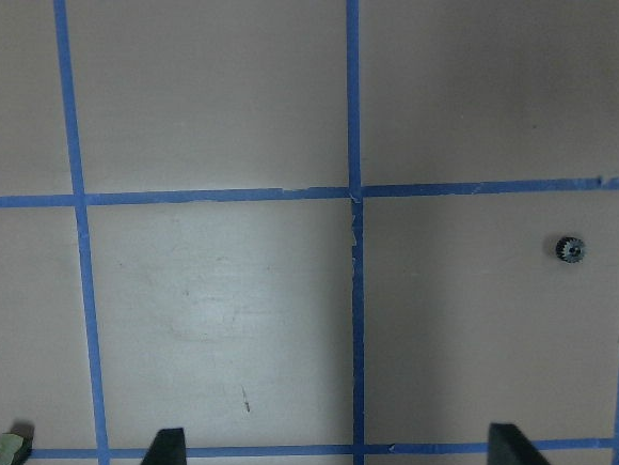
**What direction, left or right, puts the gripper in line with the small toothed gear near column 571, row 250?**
Right for the small toothed gear near column 571, row 250.

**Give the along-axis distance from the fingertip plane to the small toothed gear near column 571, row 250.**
It's 277 millimeters.

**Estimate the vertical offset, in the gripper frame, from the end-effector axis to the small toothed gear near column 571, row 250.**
Move the gripper 33 millimeters up.

